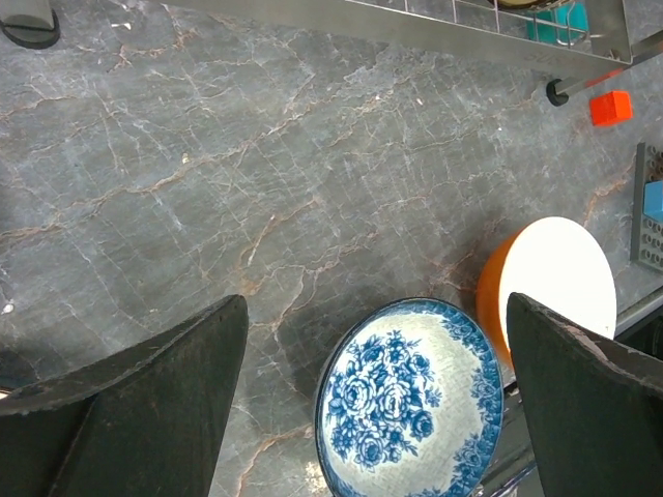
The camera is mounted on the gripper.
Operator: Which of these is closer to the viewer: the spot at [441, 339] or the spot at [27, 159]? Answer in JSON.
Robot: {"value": "spot at [27, 159]"}
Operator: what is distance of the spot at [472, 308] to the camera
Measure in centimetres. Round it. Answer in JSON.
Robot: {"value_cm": 32}
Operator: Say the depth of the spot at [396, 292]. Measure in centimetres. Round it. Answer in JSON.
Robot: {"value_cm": 30}
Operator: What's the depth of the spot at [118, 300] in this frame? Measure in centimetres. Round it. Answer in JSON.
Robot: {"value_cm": 23}
